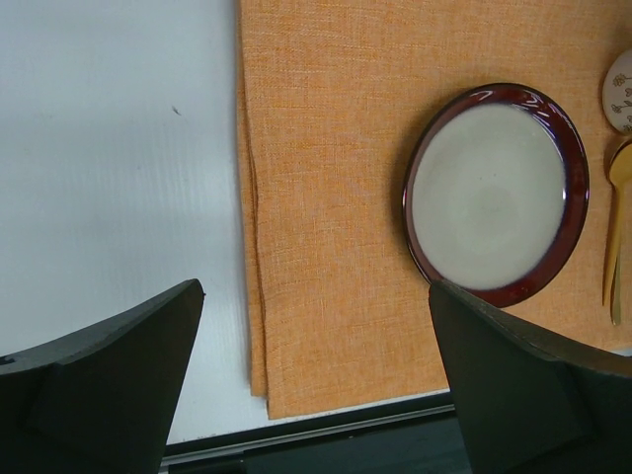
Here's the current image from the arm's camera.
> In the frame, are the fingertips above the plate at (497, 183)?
No.
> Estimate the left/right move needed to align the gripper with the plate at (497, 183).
It's 16.7cm to the right.
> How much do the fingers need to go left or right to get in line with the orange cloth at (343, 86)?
My estimate is 2.1cm to the right.
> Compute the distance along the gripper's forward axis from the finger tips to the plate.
I'd say 18.8cm.
